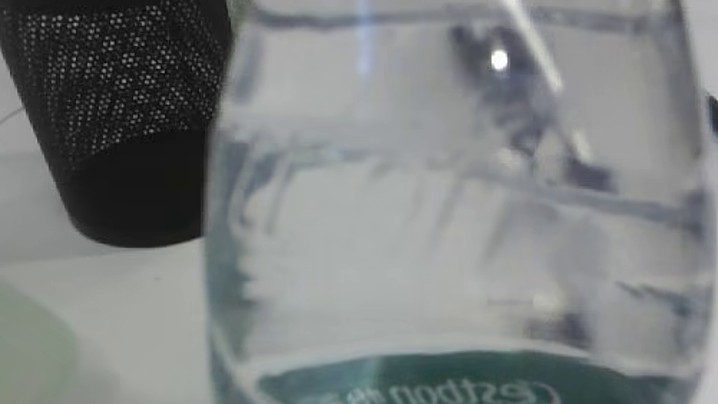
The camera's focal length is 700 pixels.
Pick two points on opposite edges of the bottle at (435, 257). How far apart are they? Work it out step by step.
Actual size: about 19.1 cm
Edge pixels: (207, 257), (712, 257)
Size in pixels = 712 - 207 = 505 px
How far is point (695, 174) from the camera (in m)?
0.32
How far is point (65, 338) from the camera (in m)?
0.24
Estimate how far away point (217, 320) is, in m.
0.24
